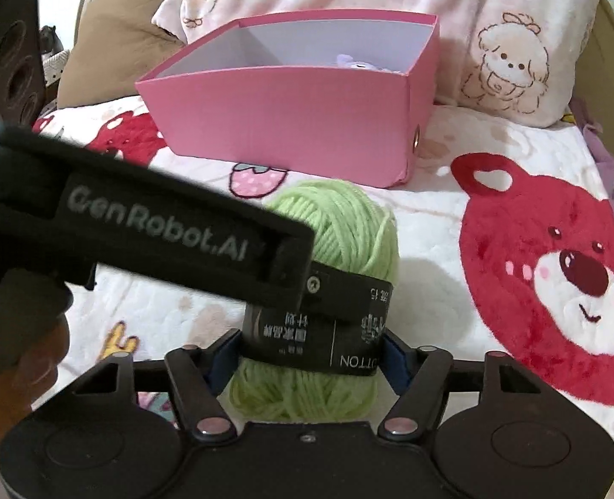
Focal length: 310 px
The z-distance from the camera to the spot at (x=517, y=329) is 6.3 in.
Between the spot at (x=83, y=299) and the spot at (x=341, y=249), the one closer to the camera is the spot at (x=341, y=249).
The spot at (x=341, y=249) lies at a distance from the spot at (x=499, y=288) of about 5.2 in.
